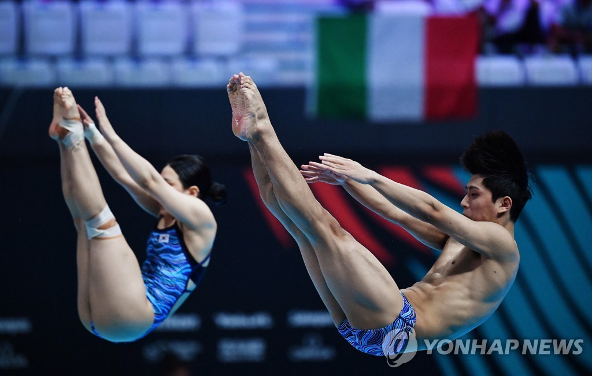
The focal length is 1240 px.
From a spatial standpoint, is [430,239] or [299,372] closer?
[430,239]

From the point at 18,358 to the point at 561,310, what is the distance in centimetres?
597

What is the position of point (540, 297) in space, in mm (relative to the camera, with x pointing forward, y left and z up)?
(13883, -2732, -1219)

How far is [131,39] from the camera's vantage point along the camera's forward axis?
15594 mm

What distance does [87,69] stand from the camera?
1422 centimetres

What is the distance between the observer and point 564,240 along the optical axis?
14.0m

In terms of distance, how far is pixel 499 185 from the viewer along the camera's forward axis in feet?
21.7

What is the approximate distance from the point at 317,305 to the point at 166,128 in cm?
255

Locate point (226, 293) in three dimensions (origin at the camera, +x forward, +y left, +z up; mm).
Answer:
(13547, 760, -1151)

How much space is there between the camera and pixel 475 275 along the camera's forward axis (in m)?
6.69

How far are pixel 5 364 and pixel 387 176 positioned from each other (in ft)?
15.1

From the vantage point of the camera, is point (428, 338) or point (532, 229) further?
point (532, 229)

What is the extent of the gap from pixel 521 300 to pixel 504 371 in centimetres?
82

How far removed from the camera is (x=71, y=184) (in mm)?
7148

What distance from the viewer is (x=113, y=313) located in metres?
7.37

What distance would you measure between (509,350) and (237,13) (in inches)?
213

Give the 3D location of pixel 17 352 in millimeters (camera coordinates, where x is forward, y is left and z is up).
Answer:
(13109, 2940, -1737)

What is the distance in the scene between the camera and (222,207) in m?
13.6

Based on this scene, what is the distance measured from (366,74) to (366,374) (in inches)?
131

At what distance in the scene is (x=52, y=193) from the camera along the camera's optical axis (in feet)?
43.5

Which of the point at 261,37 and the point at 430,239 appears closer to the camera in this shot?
the point at 430,239
